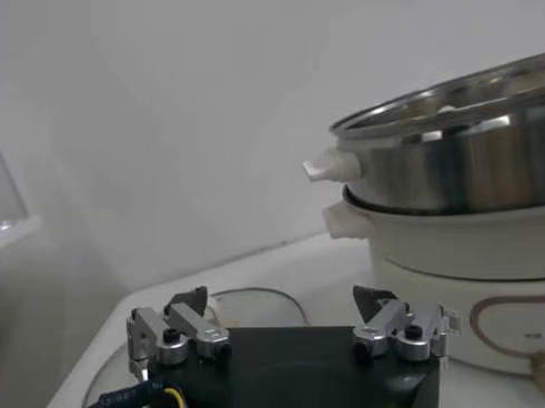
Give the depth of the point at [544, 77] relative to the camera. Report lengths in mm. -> 408 millimeters
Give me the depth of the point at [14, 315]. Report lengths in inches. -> 28.5 inches
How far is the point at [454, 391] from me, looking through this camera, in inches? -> 11.7 inches
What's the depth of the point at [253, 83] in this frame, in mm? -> 654 millimeters
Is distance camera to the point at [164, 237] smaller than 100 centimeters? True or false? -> true
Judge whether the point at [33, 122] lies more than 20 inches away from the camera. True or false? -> true
